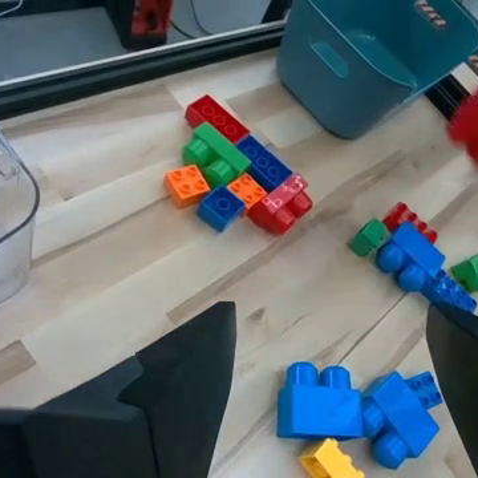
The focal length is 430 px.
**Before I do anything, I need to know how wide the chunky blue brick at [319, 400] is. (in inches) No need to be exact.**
It measures about 3 inches.

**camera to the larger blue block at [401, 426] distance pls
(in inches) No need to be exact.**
Around 15 inches.

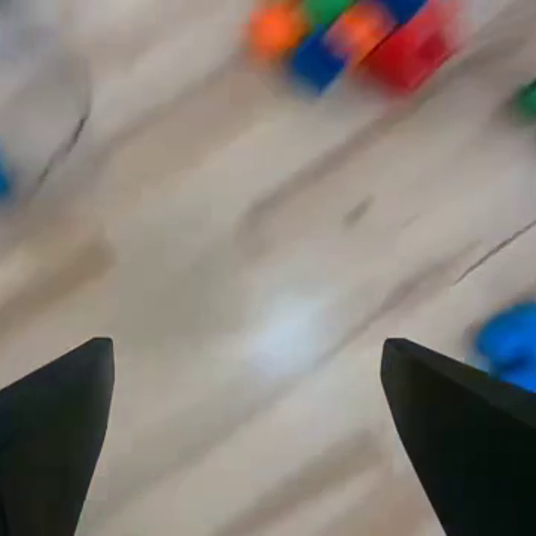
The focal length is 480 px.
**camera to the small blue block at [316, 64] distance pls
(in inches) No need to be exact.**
Around 13 inches.

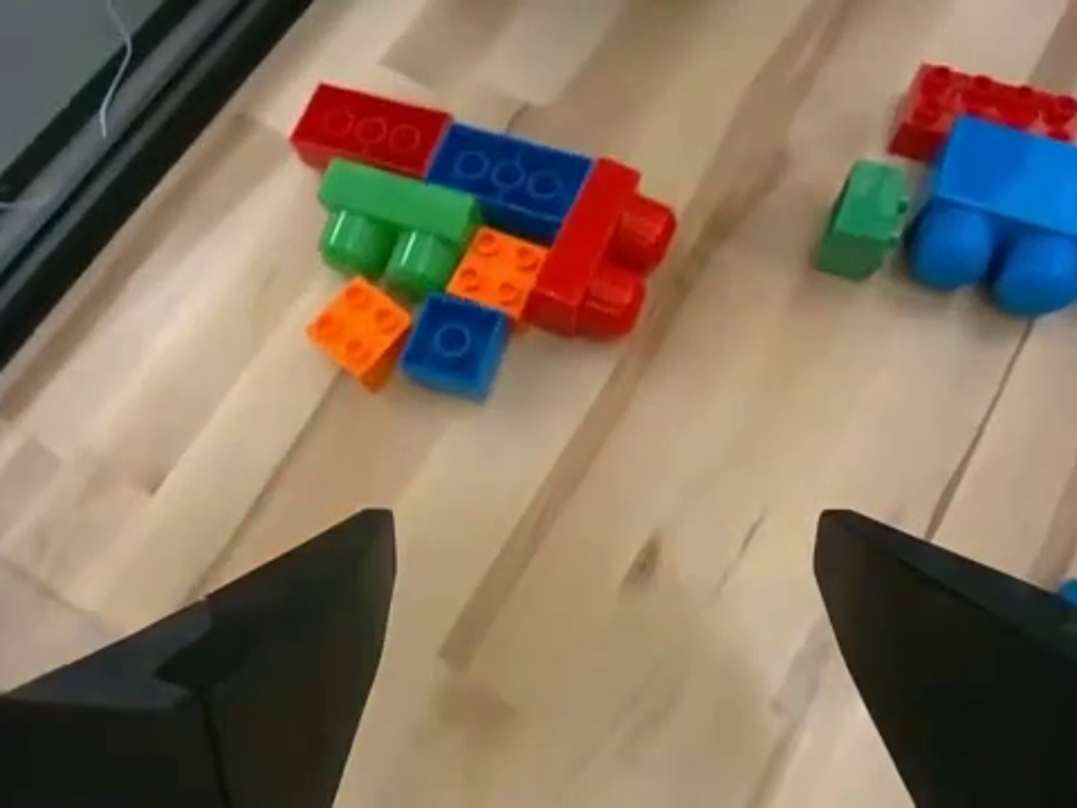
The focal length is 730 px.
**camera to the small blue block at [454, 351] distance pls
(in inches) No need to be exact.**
Around 11 inches.

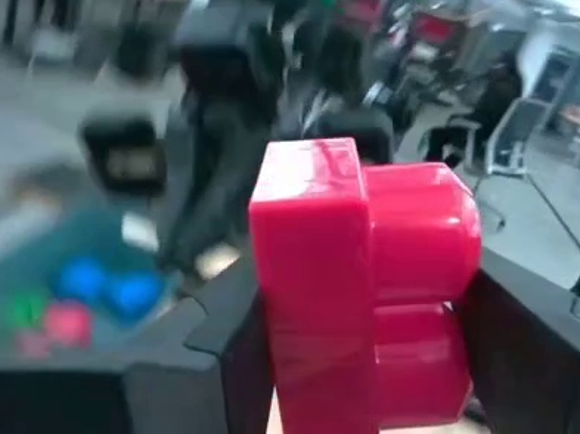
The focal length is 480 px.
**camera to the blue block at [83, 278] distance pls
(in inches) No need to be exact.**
Around 27 inches.

